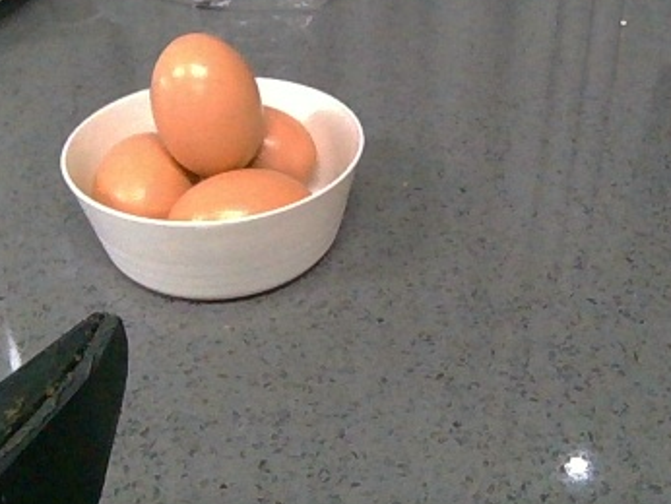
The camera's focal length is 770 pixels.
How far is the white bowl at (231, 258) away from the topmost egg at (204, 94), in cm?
6.3 centimeters
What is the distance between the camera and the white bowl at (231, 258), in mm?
276 millimeters
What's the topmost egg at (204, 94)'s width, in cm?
4.1 centimeters
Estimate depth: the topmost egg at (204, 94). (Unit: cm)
29.1 centimeters
